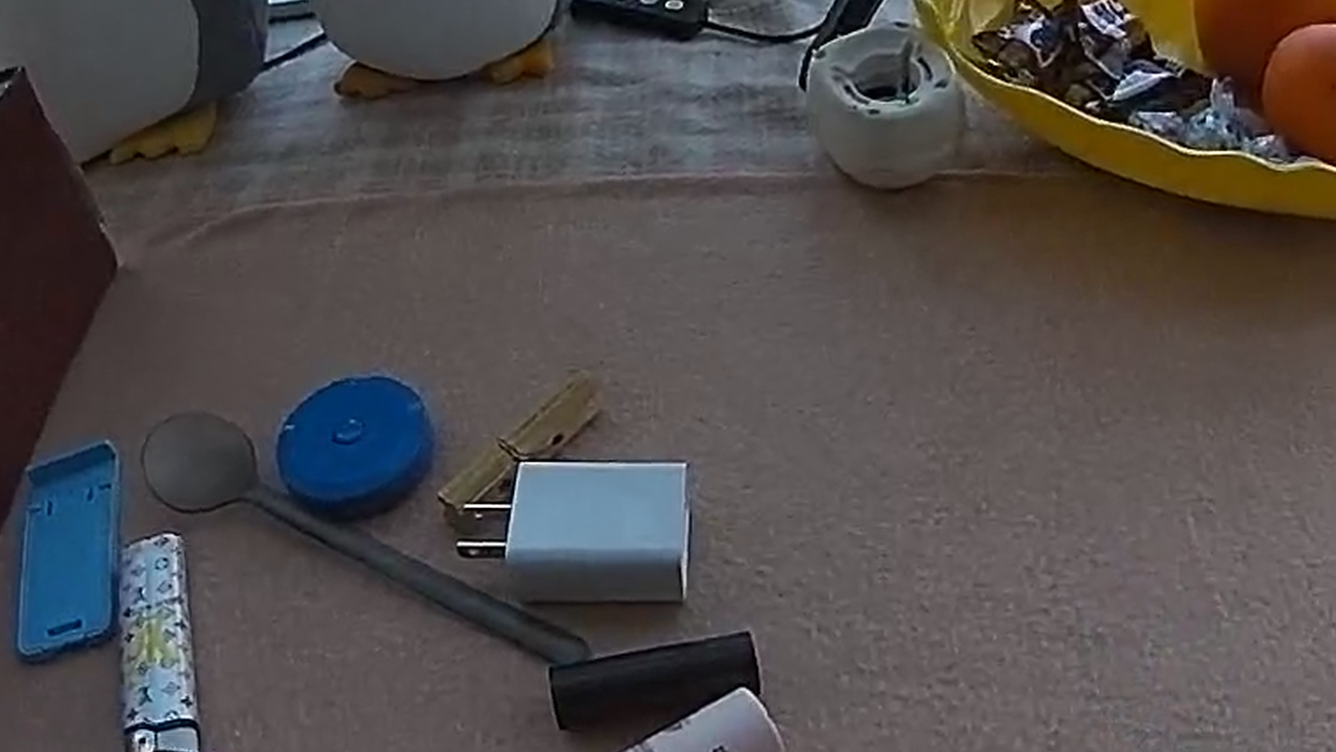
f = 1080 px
(1) Is the white charger at (587, 527) slimmer than 2cm?
Solution: no
(2) In this photo, with respect to the white round holder at (878, 90), does the black cylinder at (655, 686) appear left or right?
Solution: left
(3) The white round holder at (878, 90) is fixed in place; which horizontal direction should the white charger at (587, 527) be shifted to reach it?
Solution: right
(4) camera-relative depth of the white round holder at (878, 90) versus the black cylinder at (655, 686): farther or closer?
Solution: farther
(5) As seen in the frame, should the white round holder at (878, 90) be carried up or down to reach the white charger at (587, 527)?
Solution: down
